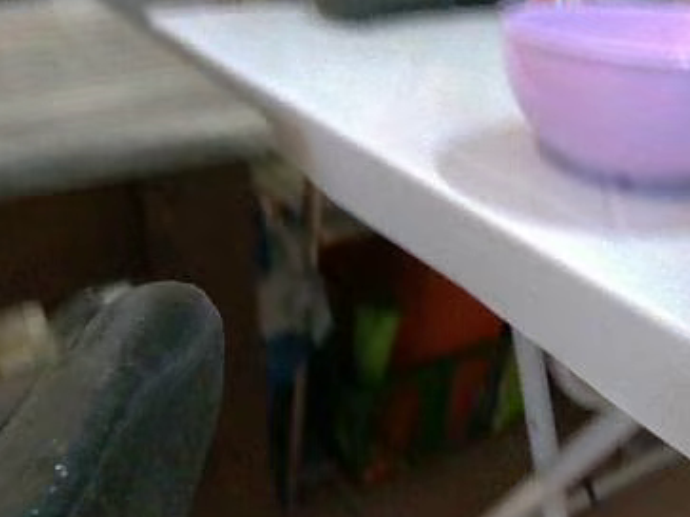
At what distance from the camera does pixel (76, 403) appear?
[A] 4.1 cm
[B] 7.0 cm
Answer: [B] 7.0 cm
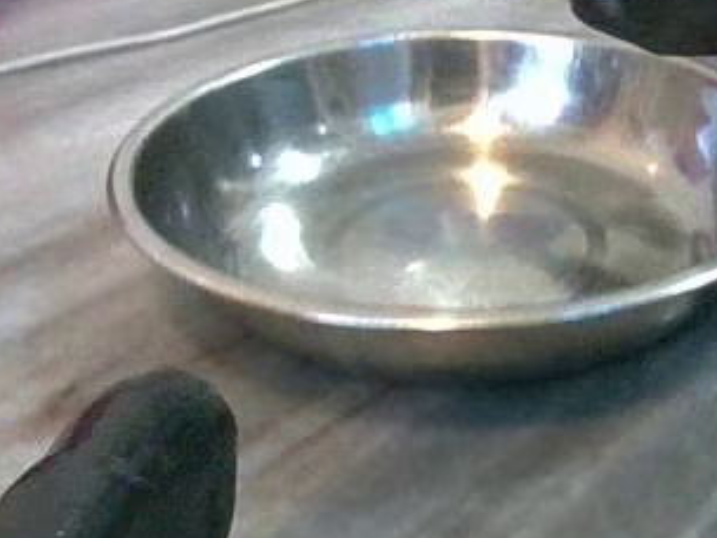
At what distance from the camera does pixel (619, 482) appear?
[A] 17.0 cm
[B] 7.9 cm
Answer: [A] 17.0 cm
